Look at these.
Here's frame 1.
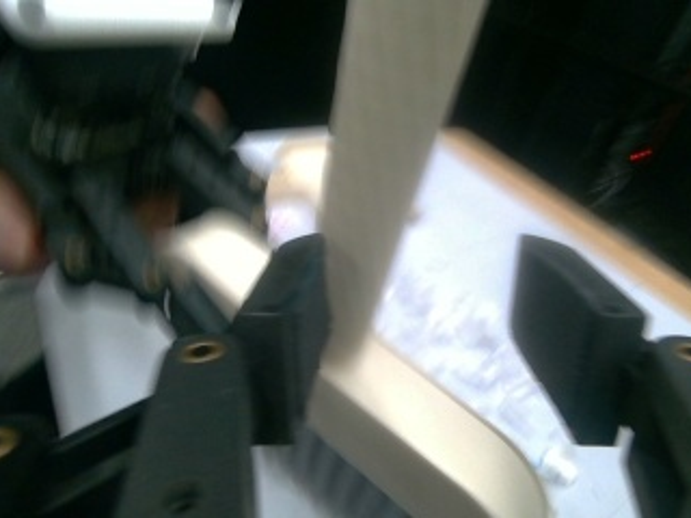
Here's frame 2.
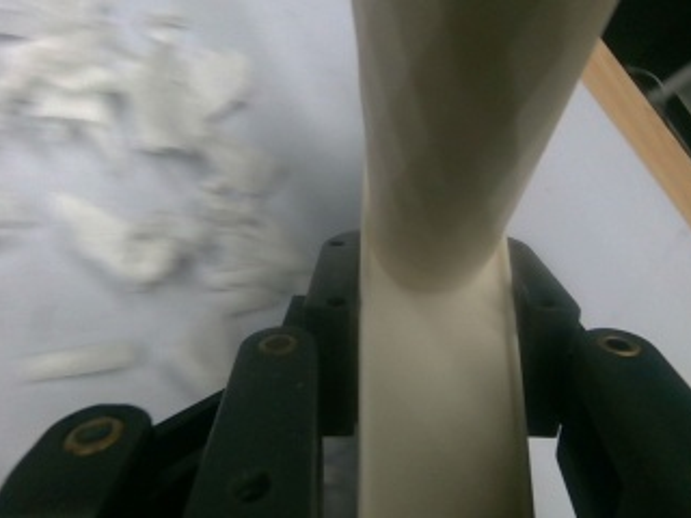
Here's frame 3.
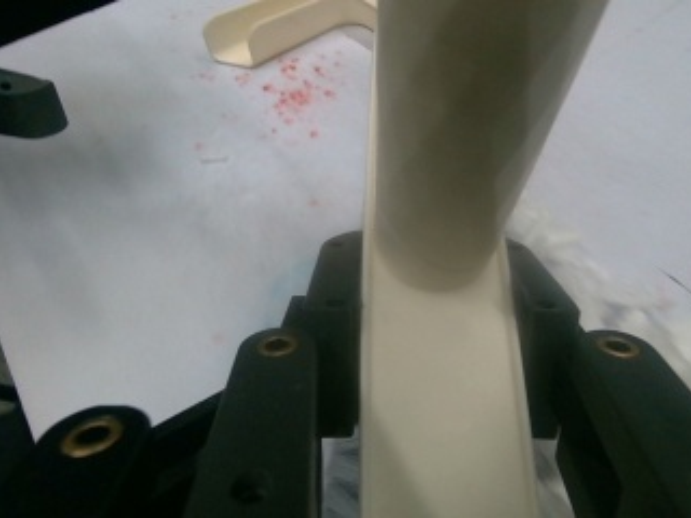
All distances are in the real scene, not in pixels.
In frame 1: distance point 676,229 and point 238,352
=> A straight line from point 676,229 to point 238,352 would be 197.2 centimetres long.
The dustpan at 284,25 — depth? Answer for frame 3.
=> Along the camera's viewing axis, the dustpan at 284,25 is 26.9 centimetres out.
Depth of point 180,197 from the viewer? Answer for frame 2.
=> From the lens, point 180,197 is about 14.5 centimetres away.
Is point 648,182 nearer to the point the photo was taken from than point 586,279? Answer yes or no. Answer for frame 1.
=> No
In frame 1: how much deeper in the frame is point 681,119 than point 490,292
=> Taking point 490,292 as the reference, point 681,119 is farther away by 112.1 centimetres.
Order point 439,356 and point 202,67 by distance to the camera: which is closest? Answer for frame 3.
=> Of the two, point 439,356 and point 202,67, the one nearest the camera is point 439,356.
